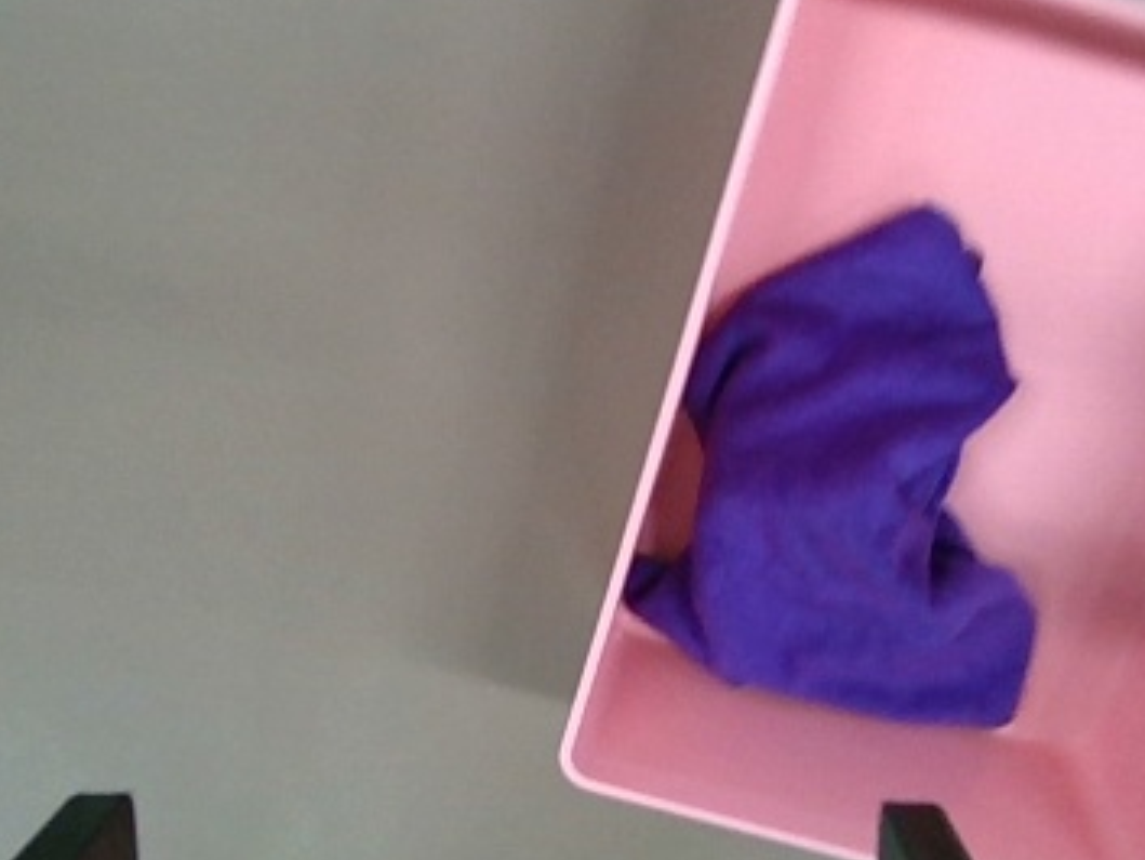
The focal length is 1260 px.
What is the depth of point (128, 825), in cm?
14.8
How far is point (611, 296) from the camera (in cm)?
51.5
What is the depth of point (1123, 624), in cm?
54.5
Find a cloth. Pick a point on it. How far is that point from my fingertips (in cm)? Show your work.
Where the fingertips would meet: at (522, 829), depth ≈ 16.4 cm
Cloth: at (854, 481), depth ≈ 47.6 cm
Ahead = object depth - fingertip depth = 47.6 - 16.4 = 31.2 cm
Right of the fingertips ≈ 10.5 cm
Down from the fingertips ≈ -1.8 cm
Distance = √(ahead² + right² + down²) = √(31.2² + 10.5² + (-1.8)²) = 33.0 cm
